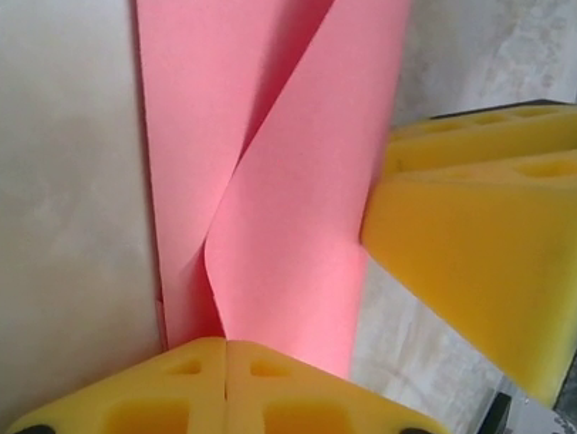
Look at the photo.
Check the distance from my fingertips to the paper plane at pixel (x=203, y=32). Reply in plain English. Distance is 5.5 centimetres.
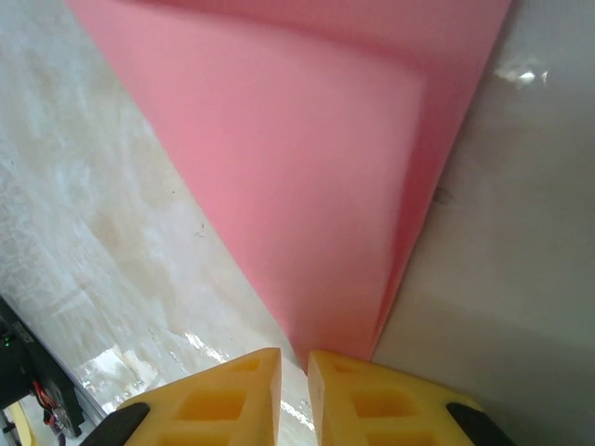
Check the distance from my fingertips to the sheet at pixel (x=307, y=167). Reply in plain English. Distance is 5.2 centimetres.
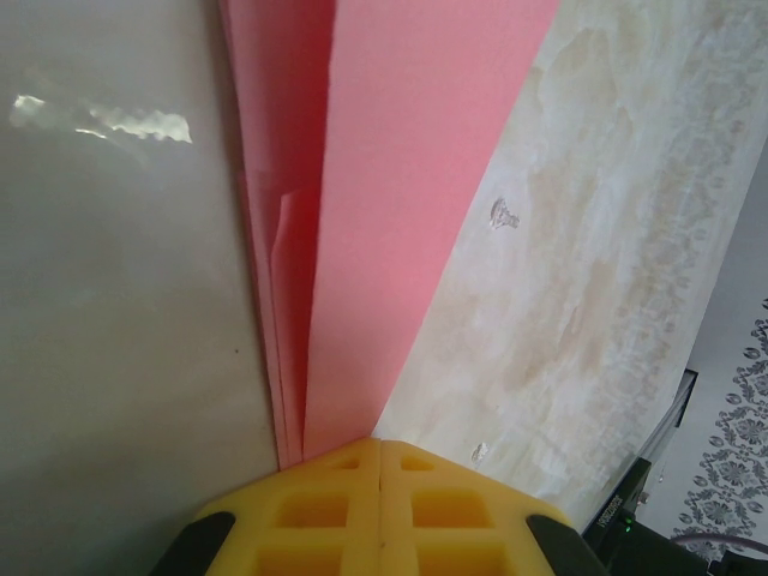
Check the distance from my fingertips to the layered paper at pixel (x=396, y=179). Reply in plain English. Distance is 5.6 centimetres.
